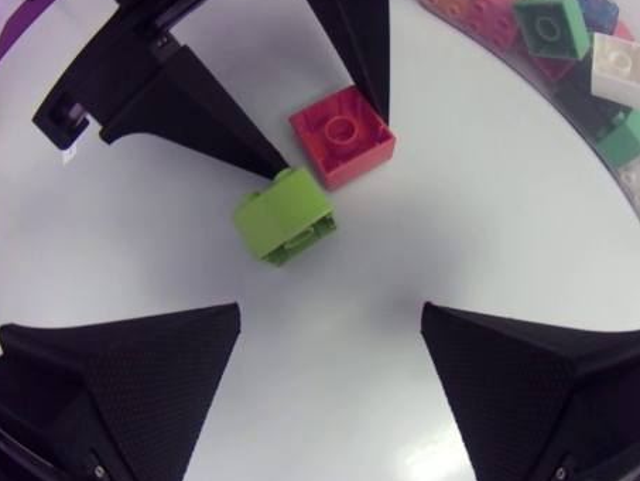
**Question:** What's the range from the camera to the spot at 167,176, in m? Leave out the unit.
**Answer:** 0.152

**Question:** What's the range from the camera to the lime green brick near 283,215, in m? Leave out the unit.
**Answer:** 0.108

**Question:** What's the range from the camera to the spot at 409,466, in m? Leave out the unit.
**Answer:** 0.115

**Question:** What's the range from the camera to the spot at 205,221, in m? Leave out the unit.
**Answer:** 0.145

**Question:** What's the range from the camera to the spot at 204,159, in m? Leave out the unit.
**Answer:** 0.151

**Question:** What's the range from the camera to the spot at 510,146, in m? Leave out the unit.
**Answer:** 0.134

**Question:** If I'm looking through this camera, how far away is the spot at 584,286, in m? Leave out the unit.
**Answer:** 0.118

